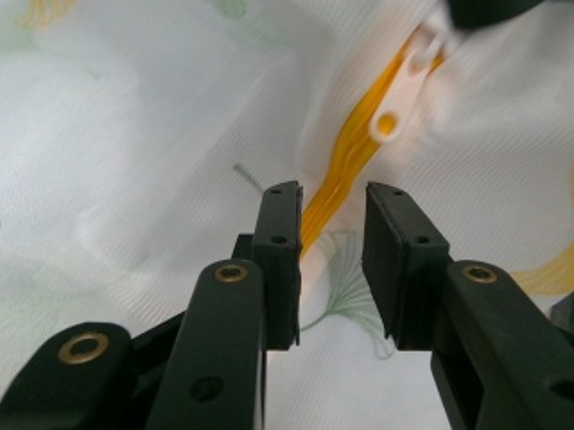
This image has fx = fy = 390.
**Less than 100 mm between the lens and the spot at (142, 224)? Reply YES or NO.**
NO

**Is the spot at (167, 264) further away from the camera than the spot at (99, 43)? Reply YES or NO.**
NO

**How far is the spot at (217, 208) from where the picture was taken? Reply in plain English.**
In camera coordinates, the spot at (217, 208) has a depth of 161 mm.

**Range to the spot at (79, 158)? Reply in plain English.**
The spot at (79, 158) is at a depth of 158 mm.

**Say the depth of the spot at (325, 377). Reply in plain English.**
From the viewpoint of this photo, the spot at (325, 377) is 142 mm away.

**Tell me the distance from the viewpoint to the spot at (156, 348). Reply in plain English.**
The photo places the spot at (156, 348) at a depth of 65 mm.

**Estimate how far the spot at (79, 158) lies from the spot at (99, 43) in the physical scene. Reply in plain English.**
Straight-line distance, the spot at (99, 43) to the spot at (79, 158): 68 mm.

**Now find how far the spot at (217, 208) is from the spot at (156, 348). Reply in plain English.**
Going straight from the spot at (156, 348) to the spot at (217, 208) covers 99 mm.

